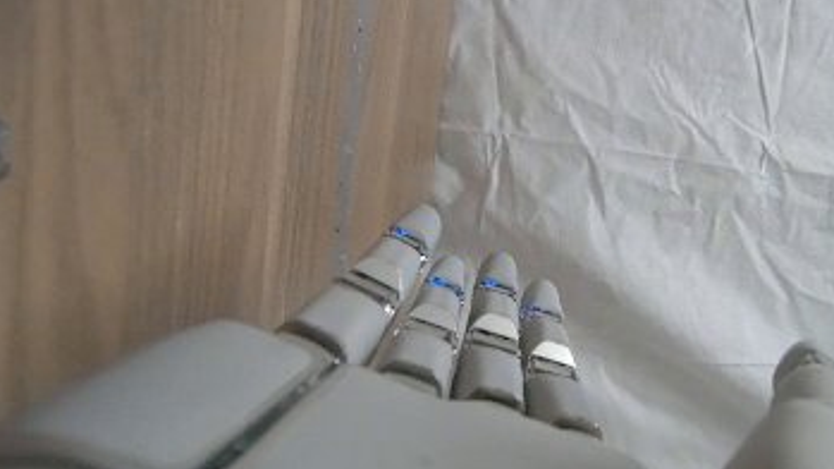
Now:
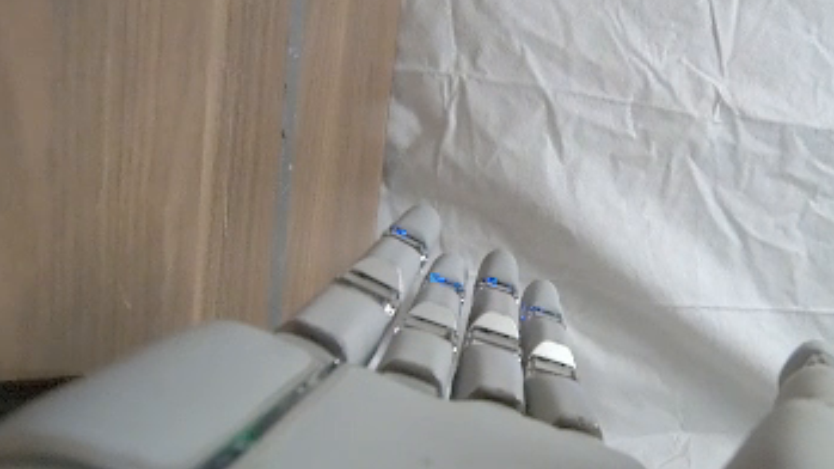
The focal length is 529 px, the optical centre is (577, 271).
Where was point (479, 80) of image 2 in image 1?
[522, 139]
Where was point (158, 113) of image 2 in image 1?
[223, 252]
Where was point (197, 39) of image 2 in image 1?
[260, 169]
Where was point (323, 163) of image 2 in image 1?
[372, 242]
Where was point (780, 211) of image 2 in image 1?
[829, 266]
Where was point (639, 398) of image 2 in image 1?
[680, 454]
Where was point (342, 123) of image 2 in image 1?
[391, 197]
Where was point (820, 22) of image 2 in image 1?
out of view
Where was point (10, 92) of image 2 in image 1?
[88, 283]
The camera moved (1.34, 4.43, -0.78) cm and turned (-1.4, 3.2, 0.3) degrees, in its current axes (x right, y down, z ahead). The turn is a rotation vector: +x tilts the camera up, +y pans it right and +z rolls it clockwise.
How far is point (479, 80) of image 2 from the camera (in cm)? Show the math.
In image 1: (522, 139)
Lens distortion: small, but non-square pixels can throw off triangulation
Depth ≈ 55.4 cm
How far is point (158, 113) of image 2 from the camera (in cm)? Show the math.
In image 1: (223, 252)
Lens distortion: small, but non-square pixels can throw off triangulation
Depth ≈ 20.0 cm
